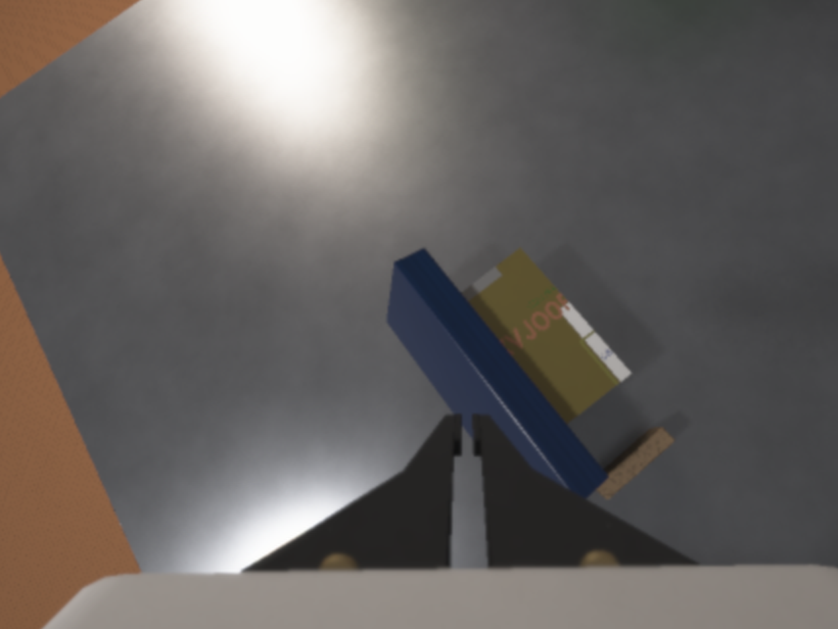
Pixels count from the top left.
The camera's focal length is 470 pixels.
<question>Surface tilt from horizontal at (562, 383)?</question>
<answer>0°.</answer>
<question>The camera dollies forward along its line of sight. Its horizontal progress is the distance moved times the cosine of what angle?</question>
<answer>70°.</answer>
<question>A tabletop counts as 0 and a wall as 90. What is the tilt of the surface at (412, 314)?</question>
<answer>66°.</answer>
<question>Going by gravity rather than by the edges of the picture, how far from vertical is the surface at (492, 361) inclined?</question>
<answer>66°.</answer>
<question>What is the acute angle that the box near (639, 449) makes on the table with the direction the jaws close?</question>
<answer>39°.</answer>
